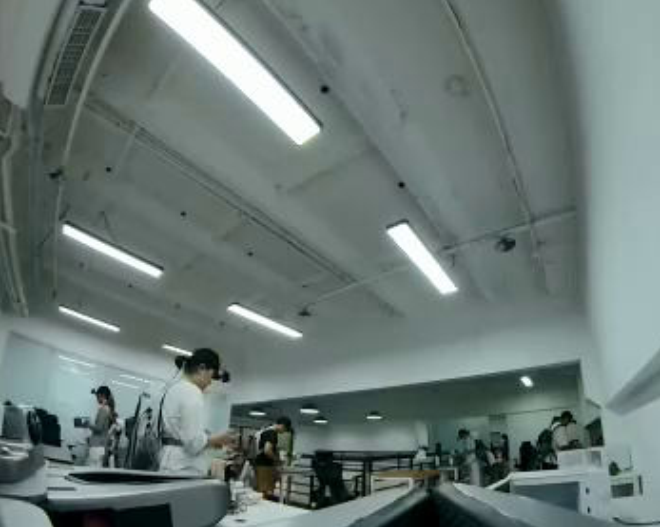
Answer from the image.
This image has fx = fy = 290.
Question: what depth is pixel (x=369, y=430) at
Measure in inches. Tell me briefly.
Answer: Pixel (x=369, y=430) is at a depth of 212.3 in.

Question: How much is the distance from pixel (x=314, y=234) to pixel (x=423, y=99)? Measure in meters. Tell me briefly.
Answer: Going straight from pixel (x=314, y=234) to pixel (x=423, y=99) covers 1.892 m.

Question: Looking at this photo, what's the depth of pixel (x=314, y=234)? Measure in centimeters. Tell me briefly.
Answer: Pixel (x=314, y=234) sits 345.1 cm from the camera.

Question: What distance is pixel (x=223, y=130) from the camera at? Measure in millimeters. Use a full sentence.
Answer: From where the picture was taken, pixel (x=223, y=130) is about 2534 mm away.

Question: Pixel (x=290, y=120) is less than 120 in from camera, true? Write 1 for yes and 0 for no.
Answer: 1

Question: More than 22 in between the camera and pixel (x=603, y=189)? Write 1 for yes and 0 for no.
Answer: 1

